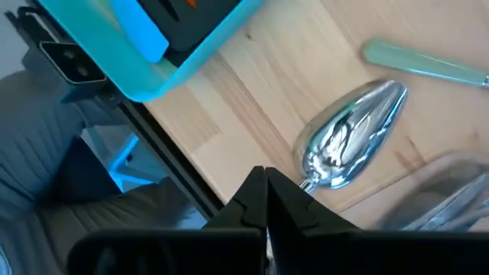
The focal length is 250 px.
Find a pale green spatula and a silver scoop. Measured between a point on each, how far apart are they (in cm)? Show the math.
Pale green spatula: at (424, 63), depth ~ 20.3 cm
Silver scoop: at (353, 134), depth ~ 21.9 cm
Offset across the image ~ 7.9 cm
Depth offset = 21.9 - 20.3 = 1.6 cm
Total distance = sqrt(offset across the image**2 + depth offset**2) = sqrt(7.9**2 + 1.6**2) = 8.1 cm
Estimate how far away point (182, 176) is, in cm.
26.3
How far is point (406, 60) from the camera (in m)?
0.204
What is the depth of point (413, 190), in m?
0.234
